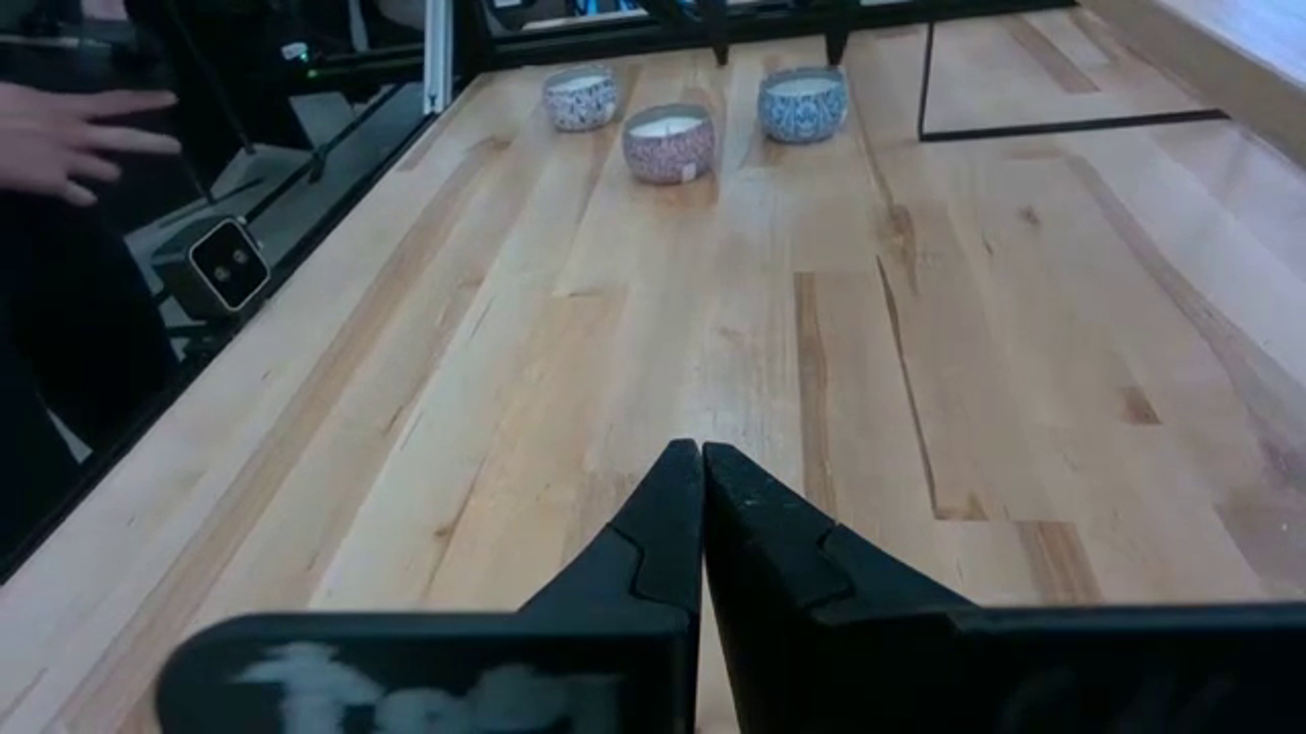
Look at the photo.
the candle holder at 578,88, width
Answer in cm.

5.8cm

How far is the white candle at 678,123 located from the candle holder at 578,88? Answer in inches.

4.9in

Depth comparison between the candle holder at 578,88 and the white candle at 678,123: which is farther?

the candle holder

